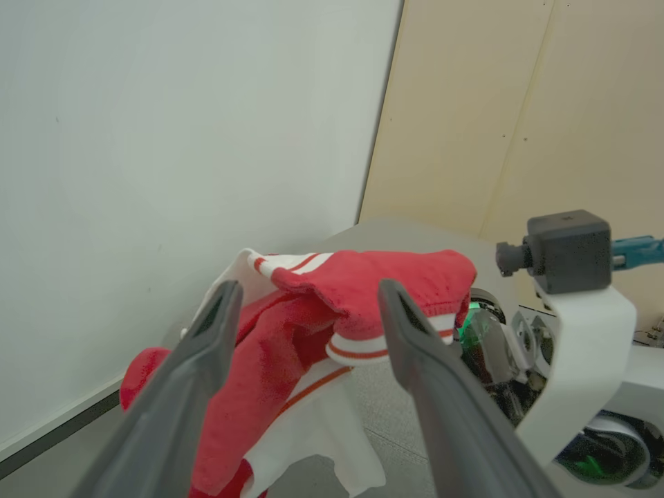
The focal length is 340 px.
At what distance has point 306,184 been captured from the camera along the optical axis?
1.20 meters

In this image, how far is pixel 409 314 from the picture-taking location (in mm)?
94

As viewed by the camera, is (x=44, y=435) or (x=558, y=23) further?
(x=558, y=23)

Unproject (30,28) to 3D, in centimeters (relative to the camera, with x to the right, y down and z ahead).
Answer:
(-40.6, -30.2, 40.9)

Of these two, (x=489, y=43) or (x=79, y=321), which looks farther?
(x=489, y=43)

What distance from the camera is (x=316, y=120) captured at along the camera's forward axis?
1142 mm

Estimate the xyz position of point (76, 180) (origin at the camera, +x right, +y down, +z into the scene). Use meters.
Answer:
(-0.418, -0.113, 0.512)

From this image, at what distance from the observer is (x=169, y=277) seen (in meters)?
0.75

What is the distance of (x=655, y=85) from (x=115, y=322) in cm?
154.5

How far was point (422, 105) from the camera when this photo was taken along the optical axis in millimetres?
1399

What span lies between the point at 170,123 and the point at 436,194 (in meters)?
1.11

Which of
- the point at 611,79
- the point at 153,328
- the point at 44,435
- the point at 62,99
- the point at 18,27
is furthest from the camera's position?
the point at 611,79

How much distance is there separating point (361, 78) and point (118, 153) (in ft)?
3.47

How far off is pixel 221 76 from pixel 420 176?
3.141ft

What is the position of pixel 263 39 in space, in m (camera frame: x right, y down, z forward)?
(-0.168, -0.512, 0.818)

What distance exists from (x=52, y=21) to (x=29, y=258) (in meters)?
0.35

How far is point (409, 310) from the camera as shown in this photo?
3.70 inches

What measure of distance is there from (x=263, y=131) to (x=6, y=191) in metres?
0.61

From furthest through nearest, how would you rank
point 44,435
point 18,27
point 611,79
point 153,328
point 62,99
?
point 611,79, point 153,328, point 44,435, point 62,99, point 18,27

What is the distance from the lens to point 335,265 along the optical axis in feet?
0.52

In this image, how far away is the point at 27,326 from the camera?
0.49 metres

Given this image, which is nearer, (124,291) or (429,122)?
(124,291)

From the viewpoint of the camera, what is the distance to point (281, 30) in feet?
2.84
